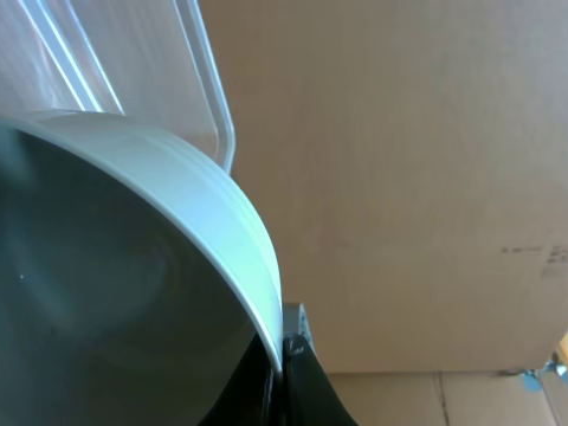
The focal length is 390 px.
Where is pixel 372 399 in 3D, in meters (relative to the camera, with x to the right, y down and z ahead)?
(0.283, 0.599, 1.232)

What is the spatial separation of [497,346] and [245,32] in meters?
1.07

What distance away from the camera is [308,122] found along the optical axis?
0.63 meters

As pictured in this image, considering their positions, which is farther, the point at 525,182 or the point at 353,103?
the point at 525,182

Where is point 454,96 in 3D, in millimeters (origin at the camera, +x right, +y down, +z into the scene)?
(258, -176, 580)

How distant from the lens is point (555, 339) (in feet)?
3.42

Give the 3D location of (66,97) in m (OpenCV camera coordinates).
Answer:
(-0.165, -0.088, 0.289)

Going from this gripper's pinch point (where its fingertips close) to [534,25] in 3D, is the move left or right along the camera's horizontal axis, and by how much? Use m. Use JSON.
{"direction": "right", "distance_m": 0.330}

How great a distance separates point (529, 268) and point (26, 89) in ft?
3.11

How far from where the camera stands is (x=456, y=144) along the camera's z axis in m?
0.64

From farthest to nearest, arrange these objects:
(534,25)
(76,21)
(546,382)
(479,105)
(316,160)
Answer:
(546,382), (316,160), (479,105), (534,25), (76,21)

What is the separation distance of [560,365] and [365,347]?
0.62 m

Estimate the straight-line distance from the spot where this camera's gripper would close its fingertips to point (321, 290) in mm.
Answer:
887

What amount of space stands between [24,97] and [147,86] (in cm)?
11.2

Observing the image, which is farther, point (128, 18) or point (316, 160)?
point (316, 160)

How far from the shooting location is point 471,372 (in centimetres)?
121.5

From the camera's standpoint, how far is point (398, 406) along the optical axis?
1207mm

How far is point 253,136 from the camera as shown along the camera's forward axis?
0.66m

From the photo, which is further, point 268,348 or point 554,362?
point 554,362

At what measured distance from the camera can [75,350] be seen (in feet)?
0.46

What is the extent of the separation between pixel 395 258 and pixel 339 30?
511 mm

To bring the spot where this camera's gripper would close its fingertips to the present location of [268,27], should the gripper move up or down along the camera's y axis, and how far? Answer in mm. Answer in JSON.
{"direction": "up", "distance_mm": 290}

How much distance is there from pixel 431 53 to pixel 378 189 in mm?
257

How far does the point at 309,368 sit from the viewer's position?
0.07 metres

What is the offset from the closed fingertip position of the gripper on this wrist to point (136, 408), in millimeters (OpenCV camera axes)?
(-51, 37, 43)

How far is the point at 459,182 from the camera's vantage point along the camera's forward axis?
2.274ft

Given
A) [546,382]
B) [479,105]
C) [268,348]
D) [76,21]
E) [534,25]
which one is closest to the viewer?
[268,348]
